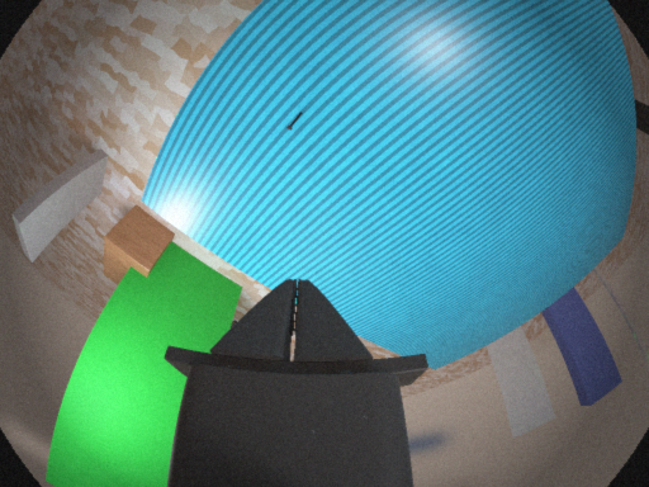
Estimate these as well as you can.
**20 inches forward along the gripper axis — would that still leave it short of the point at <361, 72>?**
No

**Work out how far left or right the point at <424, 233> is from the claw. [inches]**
7.8 inches to the right

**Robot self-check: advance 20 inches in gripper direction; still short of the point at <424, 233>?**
No

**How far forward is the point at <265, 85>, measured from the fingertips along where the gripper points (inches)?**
10.0 inches

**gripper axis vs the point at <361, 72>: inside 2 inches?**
No

